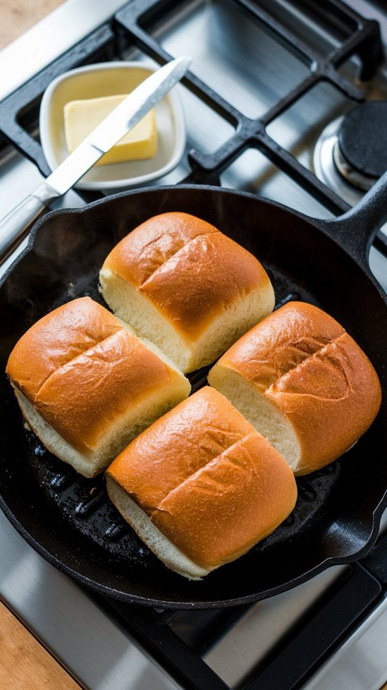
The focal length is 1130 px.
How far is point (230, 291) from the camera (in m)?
0.769
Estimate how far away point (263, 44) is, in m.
0.939
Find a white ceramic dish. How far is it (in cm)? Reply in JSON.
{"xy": [111, 86], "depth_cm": 87.6}
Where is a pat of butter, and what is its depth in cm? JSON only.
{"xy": [95, 115], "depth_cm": 84.4}
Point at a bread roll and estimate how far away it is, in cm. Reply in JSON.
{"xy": [201, 486], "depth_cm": 70.3}
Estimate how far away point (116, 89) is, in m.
0.878
